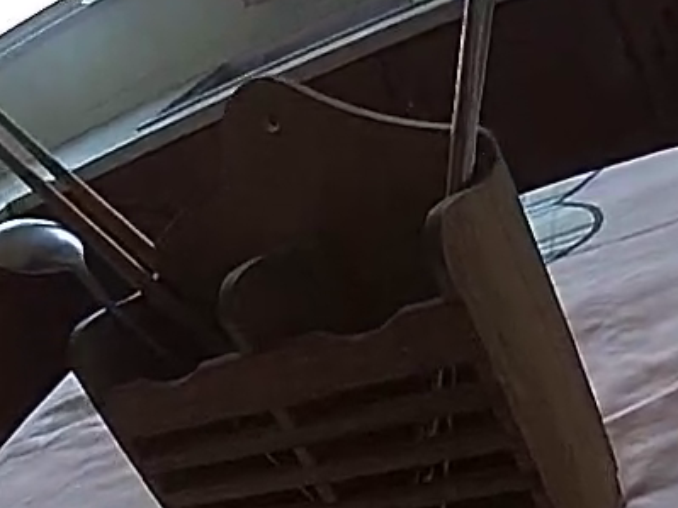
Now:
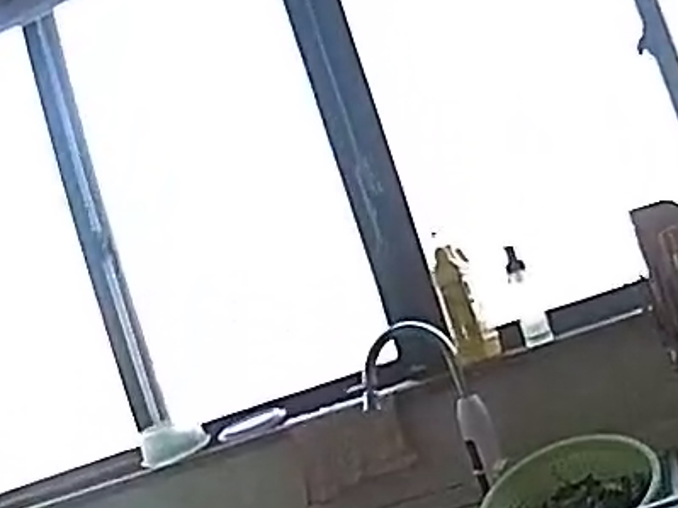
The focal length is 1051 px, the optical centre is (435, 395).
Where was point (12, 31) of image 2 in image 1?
out of view
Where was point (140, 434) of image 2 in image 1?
out of view
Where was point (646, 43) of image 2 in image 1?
out of view
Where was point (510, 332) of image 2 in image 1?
out of view
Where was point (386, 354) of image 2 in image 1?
out of view
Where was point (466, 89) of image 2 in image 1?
out of view
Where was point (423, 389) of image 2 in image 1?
out of view
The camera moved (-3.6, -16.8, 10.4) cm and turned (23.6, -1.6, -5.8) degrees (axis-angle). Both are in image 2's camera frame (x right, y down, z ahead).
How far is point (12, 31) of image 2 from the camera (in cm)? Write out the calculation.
Same point in image 1: out of view, so can't triangulate
Estimated depth ≈ 231.3 cm
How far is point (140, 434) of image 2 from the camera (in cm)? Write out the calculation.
Same point in image 1: out of view, so can't triangulate
Estimated depth ≈ 234.7 cm
